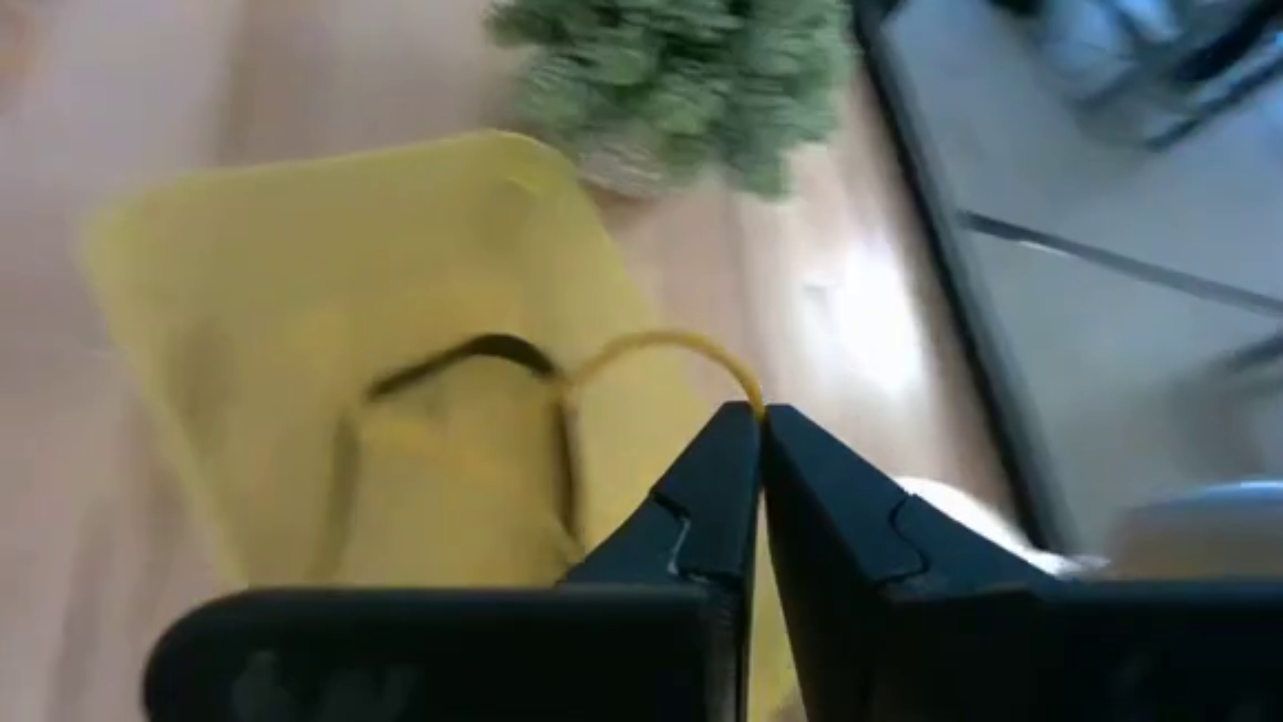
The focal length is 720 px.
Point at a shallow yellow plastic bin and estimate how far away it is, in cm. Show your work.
Location: (293, 275)
Edges: (176, 464), (620, 264)
Size in the image = sqrt((620 - 176)**2 + (464 - 264)**2) = 487 px
Real size ~ 13.8 cm
Distance from the camera = focal length * real size / size in the image = 720 * 13.8 / 487 = 20.4 cm
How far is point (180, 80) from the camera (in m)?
0.25
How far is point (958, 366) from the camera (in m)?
0.40
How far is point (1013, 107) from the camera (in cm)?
273.0
